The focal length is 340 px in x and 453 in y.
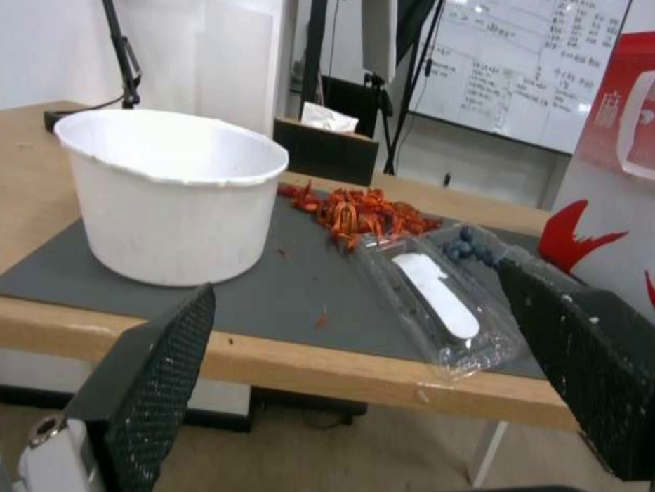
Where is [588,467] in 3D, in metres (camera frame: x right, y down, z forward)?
(1.074, 0.683, 1.382)

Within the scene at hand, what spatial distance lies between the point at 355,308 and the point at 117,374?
302 mm

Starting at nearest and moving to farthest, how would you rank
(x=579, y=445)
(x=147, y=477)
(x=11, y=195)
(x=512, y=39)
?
(x=147, y=477)
(x=11, y=195)
(x=579, y=445)
(x=512, y=39)

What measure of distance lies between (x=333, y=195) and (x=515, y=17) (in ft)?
8.694

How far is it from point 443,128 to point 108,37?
107.35 inches

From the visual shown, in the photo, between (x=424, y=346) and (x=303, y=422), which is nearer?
(x=424, y=346)

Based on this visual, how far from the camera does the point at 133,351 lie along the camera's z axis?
3.17 inches

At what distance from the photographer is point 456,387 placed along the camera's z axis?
299mm

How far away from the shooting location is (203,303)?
108 millimetres

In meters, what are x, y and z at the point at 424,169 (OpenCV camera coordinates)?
(0.883, -0.524, 3.111)

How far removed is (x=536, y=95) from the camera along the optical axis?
2682 millimetres

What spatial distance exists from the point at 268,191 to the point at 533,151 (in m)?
3.448

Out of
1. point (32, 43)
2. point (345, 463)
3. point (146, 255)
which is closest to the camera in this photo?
point (146, 255)

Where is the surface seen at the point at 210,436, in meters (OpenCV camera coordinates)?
(-0.392, 0.480, 1.136)

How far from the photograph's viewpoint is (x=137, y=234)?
0.987ft

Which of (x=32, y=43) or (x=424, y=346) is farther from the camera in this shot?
(x=32, y=43)

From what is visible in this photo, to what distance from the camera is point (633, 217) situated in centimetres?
49.0

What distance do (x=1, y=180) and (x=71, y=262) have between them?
214 mm

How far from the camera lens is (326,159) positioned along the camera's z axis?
74.1 centimetres

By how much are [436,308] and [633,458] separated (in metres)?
0.288

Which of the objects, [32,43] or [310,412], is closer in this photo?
[32,43]

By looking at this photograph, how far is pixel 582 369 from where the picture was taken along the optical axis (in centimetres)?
8.0

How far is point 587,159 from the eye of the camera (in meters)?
0.563
